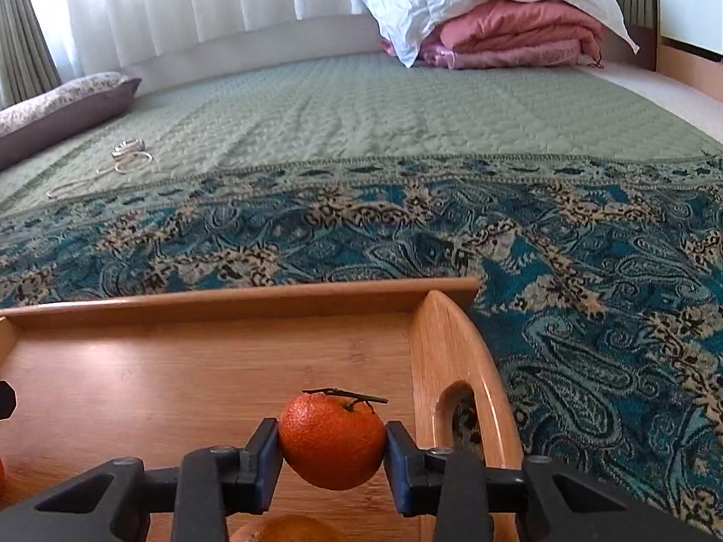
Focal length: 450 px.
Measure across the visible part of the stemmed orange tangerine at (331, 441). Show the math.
True size ≈ 3.1 cm
Edges: (330, 489), (333, 388)
Apparent size = √((333 - 330)² + (489 - 388)²) = 101 px
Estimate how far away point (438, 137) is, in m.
0.543
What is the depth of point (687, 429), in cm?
17.1
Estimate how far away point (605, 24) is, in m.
0.847
